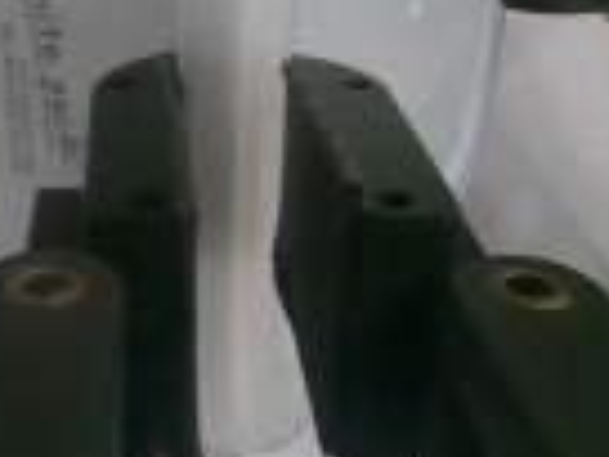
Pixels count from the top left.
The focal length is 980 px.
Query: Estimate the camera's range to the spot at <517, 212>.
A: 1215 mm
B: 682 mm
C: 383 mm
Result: C
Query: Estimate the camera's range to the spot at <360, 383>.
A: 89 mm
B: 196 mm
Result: A
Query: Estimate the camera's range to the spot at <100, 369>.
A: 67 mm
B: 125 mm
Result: A
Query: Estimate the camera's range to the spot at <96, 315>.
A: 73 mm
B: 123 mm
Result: A
